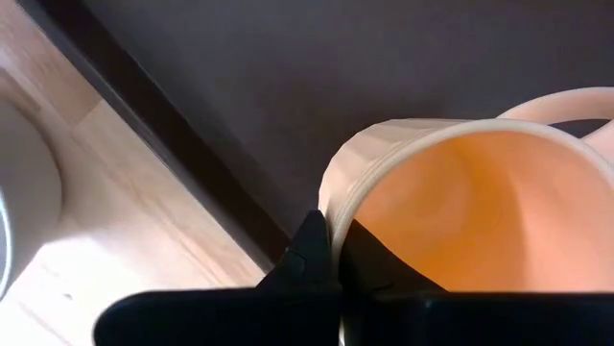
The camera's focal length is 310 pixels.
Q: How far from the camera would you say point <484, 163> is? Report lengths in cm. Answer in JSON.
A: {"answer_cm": 13.8}
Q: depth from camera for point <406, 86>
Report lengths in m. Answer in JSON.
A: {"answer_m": 0.187}
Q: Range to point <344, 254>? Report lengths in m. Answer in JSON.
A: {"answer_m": 0.078}
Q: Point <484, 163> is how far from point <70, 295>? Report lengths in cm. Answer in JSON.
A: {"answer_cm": 30.3}
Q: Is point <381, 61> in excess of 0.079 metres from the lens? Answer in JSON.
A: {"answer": true}
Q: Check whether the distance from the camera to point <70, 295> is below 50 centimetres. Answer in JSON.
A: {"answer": true}
